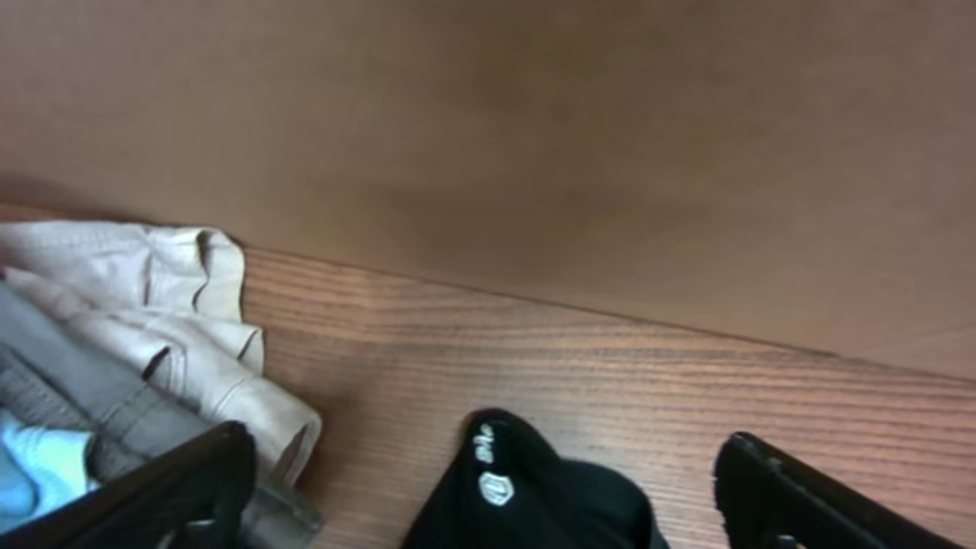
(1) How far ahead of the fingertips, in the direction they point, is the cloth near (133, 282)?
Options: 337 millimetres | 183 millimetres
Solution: 183 millimetres
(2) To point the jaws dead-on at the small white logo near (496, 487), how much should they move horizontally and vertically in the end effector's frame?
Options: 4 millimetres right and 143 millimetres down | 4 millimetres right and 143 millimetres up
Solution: 4 millimetres right and 143 millimetres down
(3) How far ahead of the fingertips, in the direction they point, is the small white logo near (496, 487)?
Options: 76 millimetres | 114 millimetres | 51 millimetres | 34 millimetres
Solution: 114 millimetres
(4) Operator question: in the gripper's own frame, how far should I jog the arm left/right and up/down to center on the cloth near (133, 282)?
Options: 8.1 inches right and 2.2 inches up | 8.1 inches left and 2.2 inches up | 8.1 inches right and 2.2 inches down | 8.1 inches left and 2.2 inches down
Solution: 8.1 inches left and 2.2 inches down
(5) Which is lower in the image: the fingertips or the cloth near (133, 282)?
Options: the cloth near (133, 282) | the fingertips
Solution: the fingertips
